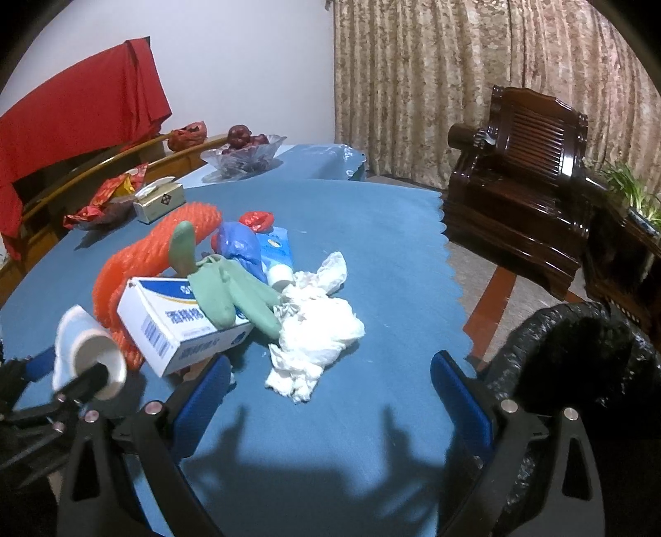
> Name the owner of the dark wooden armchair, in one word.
Unknown
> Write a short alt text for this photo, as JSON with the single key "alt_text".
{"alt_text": "Robot grippers in front of a blue-covered table with a cluttered pile of items, with a dark wooden armchair and patterned curtains behind."}
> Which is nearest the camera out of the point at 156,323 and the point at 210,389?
point at 210,389
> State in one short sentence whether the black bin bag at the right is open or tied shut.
The black bin bag is open.
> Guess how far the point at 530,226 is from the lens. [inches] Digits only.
34.2
